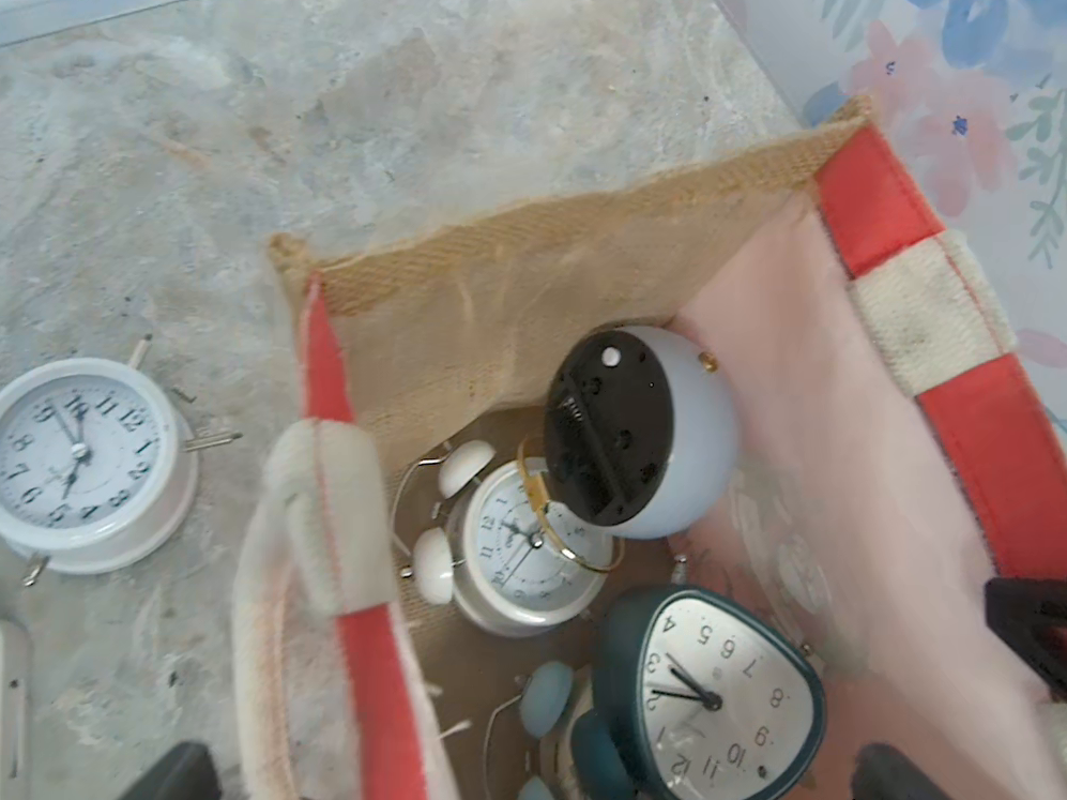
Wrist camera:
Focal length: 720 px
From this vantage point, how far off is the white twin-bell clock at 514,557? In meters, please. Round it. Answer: It's 0.35 meters away.
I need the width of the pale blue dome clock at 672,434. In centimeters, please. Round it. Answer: roughly 9 centimeters
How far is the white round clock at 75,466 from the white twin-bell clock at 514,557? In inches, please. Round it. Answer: 8 inches or so.
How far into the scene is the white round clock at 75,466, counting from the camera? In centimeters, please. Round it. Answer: That's 32 centimeters.
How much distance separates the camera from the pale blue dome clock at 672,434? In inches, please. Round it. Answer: About 11 inches from the camera.
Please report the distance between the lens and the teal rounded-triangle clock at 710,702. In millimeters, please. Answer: 289 millimeters from the camera.
